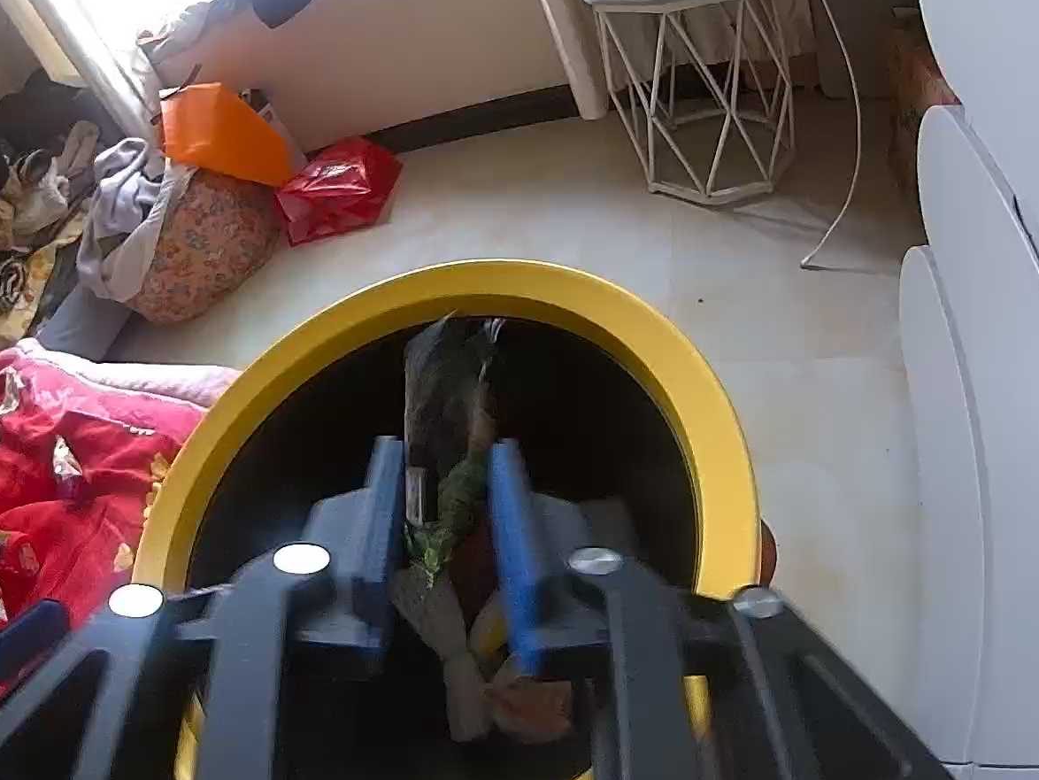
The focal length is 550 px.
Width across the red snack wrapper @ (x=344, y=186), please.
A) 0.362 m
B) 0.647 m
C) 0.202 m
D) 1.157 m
A
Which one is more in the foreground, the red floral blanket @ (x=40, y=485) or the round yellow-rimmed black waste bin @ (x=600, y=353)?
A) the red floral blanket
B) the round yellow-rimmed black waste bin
B
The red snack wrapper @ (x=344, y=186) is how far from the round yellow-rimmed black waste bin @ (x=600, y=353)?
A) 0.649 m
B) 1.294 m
B
